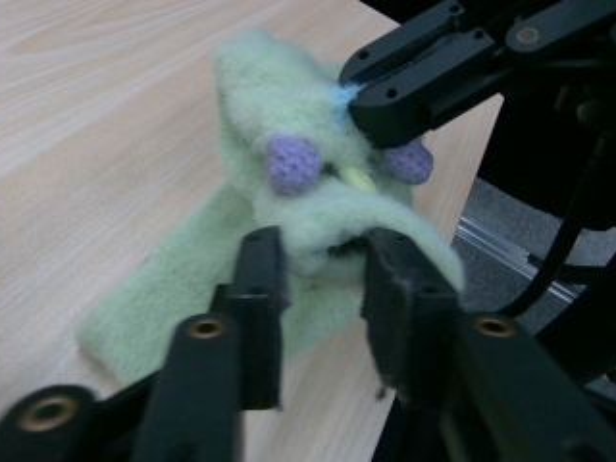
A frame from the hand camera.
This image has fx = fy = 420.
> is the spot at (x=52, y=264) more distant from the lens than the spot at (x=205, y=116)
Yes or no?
No.
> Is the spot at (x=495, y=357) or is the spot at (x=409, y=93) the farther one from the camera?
The spot at (x=409, y=93).
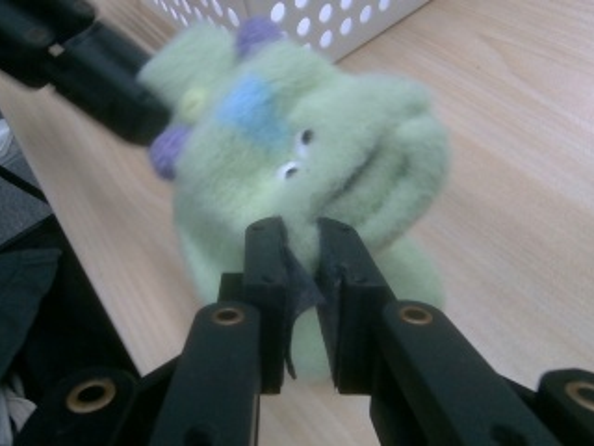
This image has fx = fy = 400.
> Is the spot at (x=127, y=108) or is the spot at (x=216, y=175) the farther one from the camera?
The spot at (x=127, y=108).
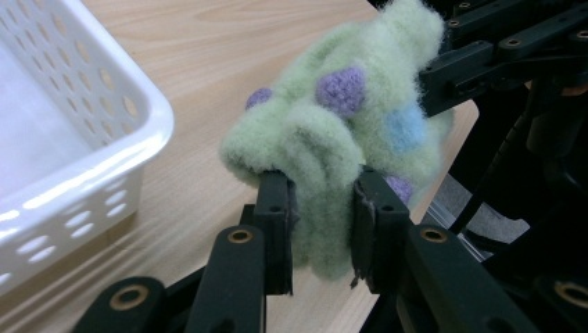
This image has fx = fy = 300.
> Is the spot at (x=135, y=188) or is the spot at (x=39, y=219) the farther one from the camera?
The spot at (x=135, y=188).
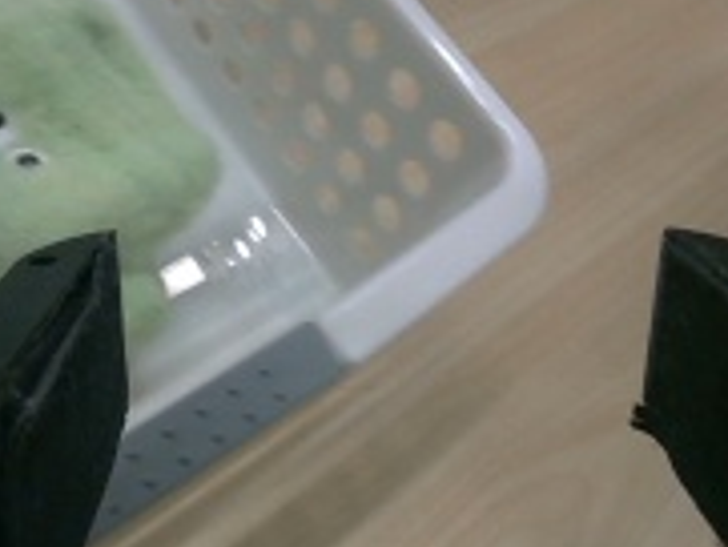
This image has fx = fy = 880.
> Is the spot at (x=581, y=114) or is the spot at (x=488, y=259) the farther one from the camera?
The spot at (x=581, y=114).
